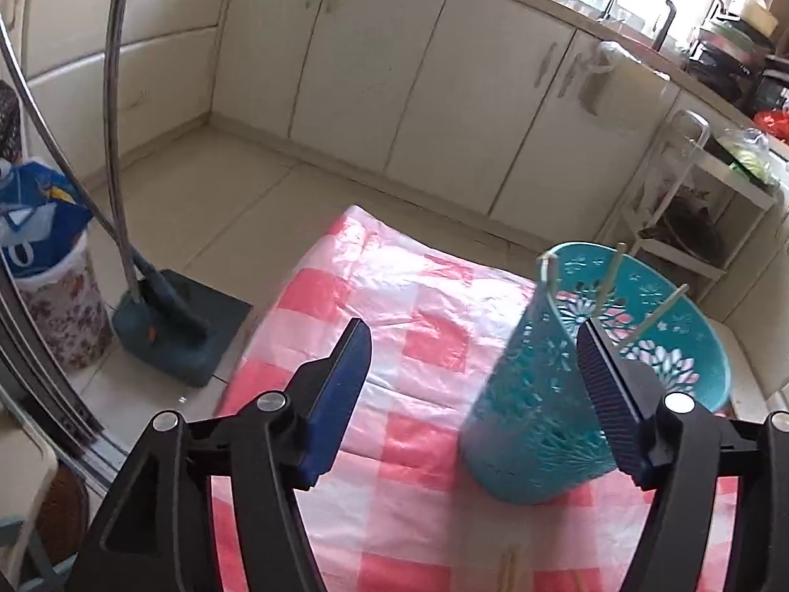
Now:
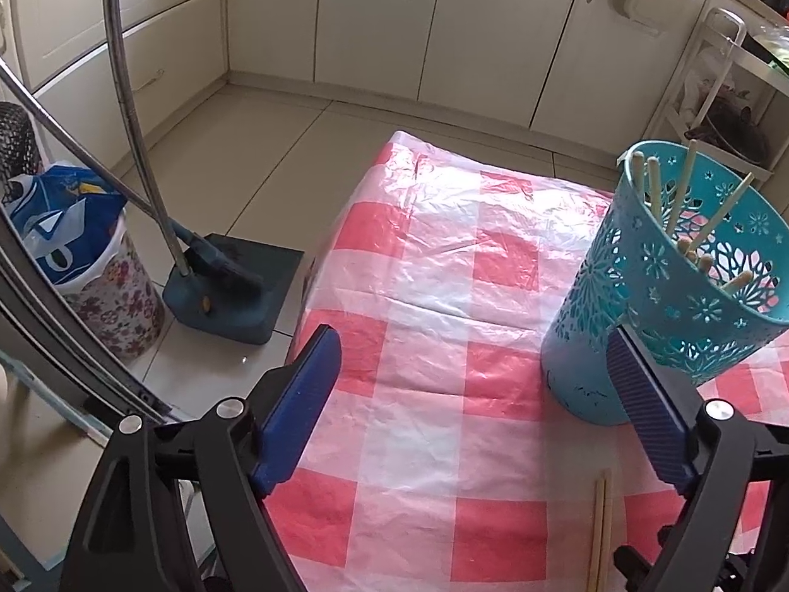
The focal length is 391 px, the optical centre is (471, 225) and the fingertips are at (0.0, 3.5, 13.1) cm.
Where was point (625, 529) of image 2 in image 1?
out of view
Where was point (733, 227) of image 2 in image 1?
[657, 326]
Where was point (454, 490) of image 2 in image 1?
[361, 544]
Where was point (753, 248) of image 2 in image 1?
[675, 346]
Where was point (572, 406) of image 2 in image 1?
[485, 481]
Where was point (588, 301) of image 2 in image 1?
[500, 386]
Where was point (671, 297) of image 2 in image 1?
[571, 387]
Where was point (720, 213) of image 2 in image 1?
[646, 312]
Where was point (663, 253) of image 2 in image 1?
[565, 347]
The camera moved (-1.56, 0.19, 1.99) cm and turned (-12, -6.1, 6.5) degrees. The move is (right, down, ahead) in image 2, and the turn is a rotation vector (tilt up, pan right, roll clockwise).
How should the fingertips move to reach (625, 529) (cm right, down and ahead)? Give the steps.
Match in image 1: out of view, so can't triangulate
Depth: about 18.2 cm
Right of the camera: about 10.1 cm
Down from the camera: about 19.9 cm
From the fingertips = (right, down, depth) - fingertips = (10.1, 19.9, 18.2) - (0.0, 3.5, 13.1) = (10.1, 16.4, 5.1) cm
Between the fingers? no
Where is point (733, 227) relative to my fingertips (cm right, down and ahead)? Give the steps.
Match in image 1: (657, 326)
Lens distortion: too large to triangulate
Depth: about 22.0 cm
Right of the camera: about 17.7 cm
Down from the camera: about 0.1 cm
From the fingertips = (right, down, depth) - fingertips = (17.7, 0.1, 22.0) - (0.0, 3.5, 13.1) = (17.7, -3.4, 8.9) cm
Between the fingers? no
